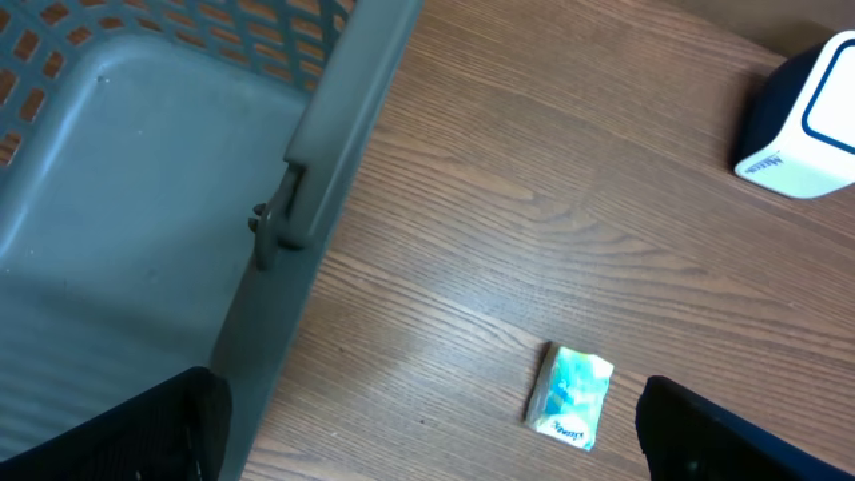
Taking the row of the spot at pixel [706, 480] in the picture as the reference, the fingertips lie above it.
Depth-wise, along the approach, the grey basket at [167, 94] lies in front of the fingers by 0.33m.
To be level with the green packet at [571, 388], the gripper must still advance 0.19m.
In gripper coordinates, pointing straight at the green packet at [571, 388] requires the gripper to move down.
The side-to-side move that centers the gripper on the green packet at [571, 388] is 0.12m to the right.
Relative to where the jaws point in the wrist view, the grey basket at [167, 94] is 0.02m up.
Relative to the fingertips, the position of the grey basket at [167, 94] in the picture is higher.
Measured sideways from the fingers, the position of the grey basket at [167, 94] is 0.23m to the left.
